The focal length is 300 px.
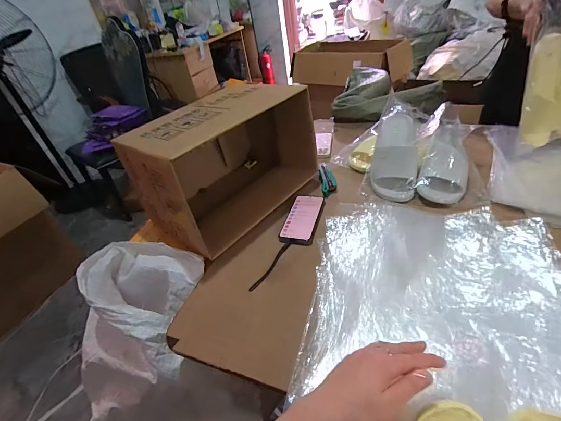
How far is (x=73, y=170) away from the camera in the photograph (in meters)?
2.106

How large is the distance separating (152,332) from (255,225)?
1.037 ft

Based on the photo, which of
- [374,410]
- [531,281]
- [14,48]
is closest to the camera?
[374,410]

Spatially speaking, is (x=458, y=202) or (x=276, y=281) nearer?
(x=276, y=281)

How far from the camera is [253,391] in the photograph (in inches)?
24.84

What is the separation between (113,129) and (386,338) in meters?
1.767

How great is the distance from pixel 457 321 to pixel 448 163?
420 millimetres

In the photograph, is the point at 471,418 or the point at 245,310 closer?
the point at 471,418

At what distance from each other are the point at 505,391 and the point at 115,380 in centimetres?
75.9

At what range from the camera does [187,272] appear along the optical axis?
65.2 cm

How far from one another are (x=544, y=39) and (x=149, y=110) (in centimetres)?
199.9

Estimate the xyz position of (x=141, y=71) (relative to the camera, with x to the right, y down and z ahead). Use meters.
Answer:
(-0.894, -0.891, 1.923)

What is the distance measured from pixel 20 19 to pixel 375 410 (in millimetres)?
2772

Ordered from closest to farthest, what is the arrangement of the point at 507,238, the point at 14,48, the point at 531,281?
the point at 531,281 < the point at 507,238 < the point at 14,48

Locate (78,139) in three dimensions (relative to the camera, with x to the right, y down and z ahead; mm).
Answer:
(-1509, -532, 2240)

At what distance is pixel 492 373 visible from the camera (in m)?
0.388

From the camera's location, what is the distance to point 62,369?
4.026ft

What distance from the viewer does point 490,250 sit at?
0.510m

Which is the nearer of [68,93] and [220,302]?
[220,302]

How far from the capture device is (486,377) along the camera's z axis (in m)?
0.386

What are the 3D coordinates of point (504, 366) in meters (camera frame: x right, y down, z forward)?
(0.291, 0.203, 0.391)

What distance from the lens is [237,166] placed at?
0.997 meters

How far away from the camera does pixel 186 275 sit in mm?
653
